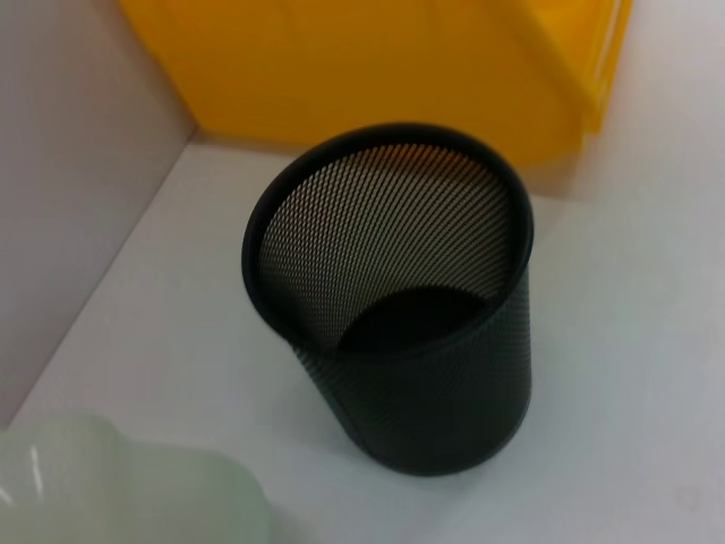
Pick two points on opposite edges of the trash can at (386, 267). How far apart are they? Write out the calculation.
Physical size ~ 12.2 cm
Edge pixels: (384, 463), (389, 124)
Size in the image = sqrt((389 - 384)**2 + (463 - 124)**2) = 339 px
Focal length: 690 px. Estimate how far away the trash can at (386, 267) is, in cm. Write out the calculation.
Depth = focal length * physical size / size in the image = 690 * 12.2 / 339 = 24.8 cm
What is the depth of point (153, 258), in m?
0.35
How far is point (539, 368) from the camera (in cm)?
27.2
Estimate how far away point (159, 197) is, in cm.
36.9
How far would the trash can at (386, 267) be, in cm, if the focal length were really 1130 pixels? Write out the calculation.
Depth = focal length * physical size / size in the image = 1130 * 12.2 / 339 = 40.7 cm
